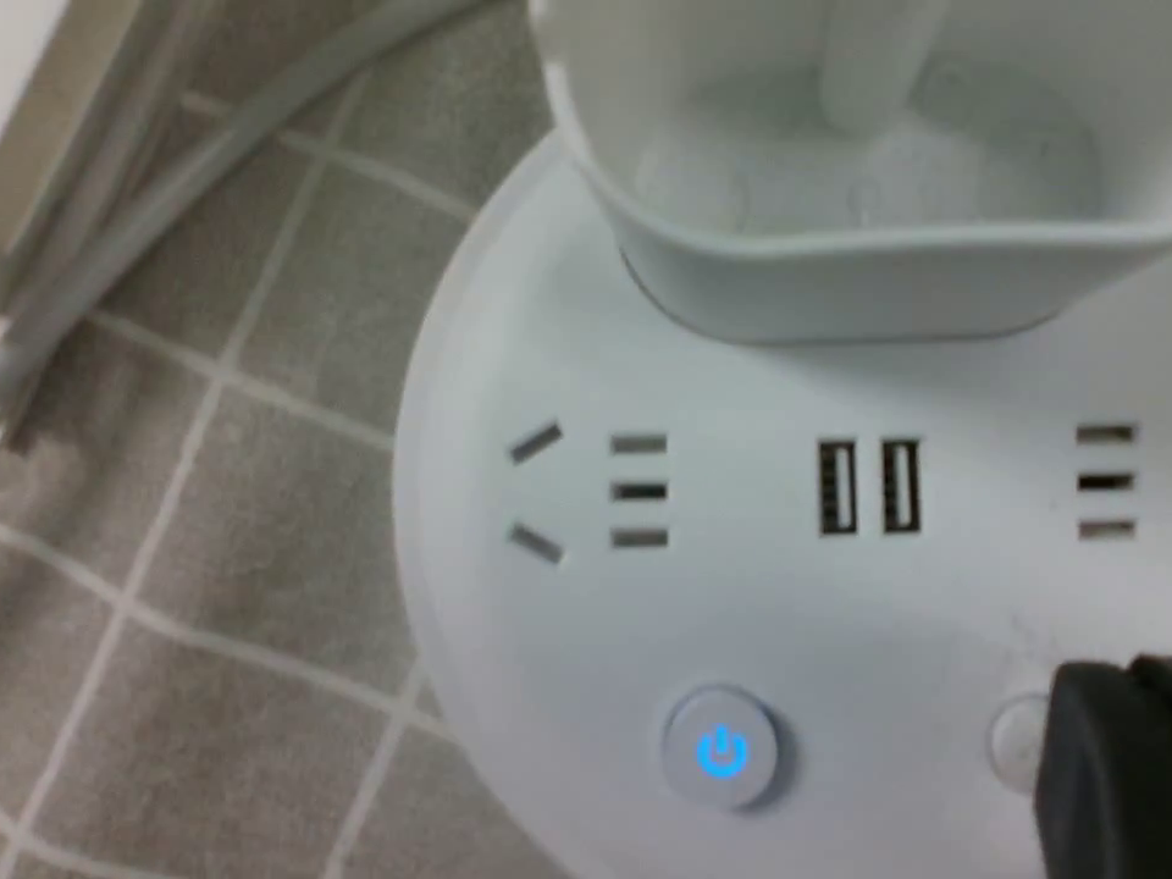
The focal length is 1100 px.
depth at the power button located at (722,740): 14.6cm
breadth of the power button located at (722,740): 1.5cm
